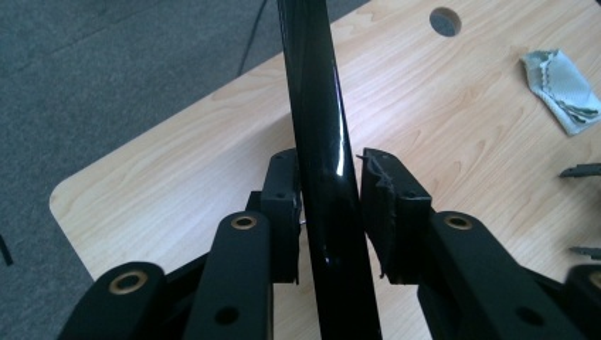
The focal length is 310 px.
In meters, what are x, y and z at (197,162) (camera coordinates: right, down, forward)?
(-0.118, -0.009, 0.353)

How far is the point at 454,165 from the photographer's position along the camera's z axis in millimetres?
394

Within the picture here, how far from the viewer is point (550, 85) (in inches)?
16.58

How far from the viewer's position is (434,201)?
38.0 centimetres

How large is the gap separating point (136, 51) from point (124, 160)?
35.75 inches

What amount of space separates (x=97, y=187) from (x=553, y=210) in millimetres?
558

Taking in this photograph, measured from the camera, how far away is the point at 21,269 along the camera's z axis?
0.885 metres

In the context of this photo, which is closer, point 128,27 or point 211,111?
point 211,111

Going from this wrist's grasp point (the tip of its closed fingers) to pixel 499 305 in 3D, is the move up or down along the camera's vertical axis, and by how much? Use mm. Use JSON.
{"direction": "down", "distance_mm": 20}

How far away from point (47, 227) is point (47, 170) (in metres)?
0.175

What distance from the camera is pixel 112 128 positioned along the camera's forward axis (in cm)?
100.1

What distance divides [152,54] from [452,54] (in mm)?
1003

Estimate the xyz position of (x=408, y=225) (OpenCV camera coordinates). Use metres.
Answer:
(0.028, 0.014, 0.079)

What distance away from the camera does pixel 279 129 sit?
37.4cm

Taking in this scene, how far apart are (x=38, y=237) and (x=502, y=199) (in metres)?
1.169

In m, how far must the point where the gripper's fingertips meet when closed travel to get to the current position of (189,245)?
0.268

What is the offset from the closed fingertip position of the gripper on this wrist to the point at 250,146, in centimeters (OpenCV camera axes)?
(-6.9, -3.0, 25.3)

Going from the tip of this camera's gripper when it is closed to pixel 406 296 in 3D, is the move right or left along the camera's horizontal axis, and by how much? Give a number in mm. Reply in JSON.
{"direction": "right", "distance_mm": 111}

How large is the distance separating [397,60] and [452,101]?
3.66 inches

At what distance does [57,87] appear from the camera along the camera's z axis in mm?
1002

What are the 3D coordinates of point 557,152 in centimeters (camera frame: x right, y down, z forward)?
(35.3, -2.4, 41.9)

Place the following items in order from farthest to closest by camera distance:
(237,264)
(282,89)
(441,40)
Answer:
(441,40)
(282,89)
(237,264)

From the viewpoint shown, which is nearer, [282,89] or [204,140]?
[204,140]

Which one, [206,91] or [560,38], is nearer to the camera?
[560,38]

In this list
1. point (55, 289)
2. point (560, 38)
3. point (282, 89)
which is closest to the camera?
point (282, 89)

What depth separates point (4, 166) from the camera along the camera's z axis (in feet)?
3.055

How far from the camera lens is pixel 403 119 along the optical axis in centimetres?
39.8
